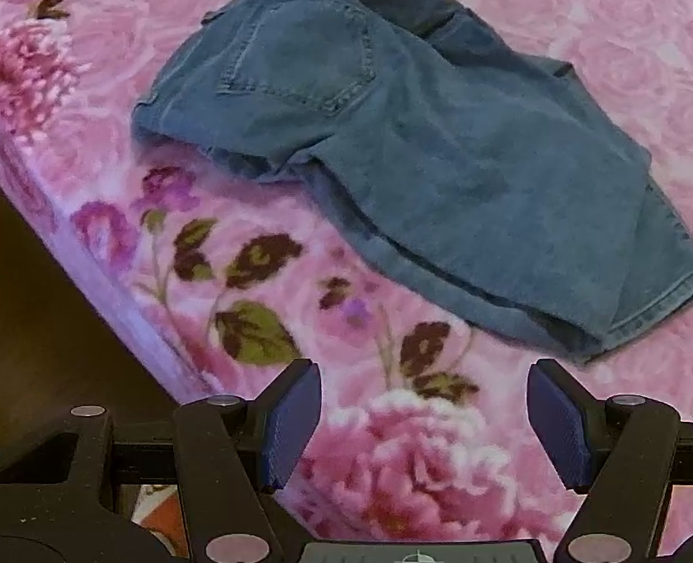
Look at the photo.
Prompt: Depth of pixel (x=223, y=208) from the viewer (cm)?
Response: 51.2

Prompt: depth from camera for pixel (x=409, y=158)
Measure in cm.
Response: 49.5

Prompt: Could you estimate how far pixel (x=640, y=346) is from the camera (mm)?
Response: 423

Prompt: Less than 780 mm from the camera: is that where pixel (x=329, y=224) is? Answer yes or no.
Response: yes

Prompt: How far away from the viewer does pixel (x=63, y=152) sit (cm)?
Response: 56.7

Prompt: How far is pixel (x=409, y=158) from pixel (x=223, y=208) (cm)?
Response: 16.4

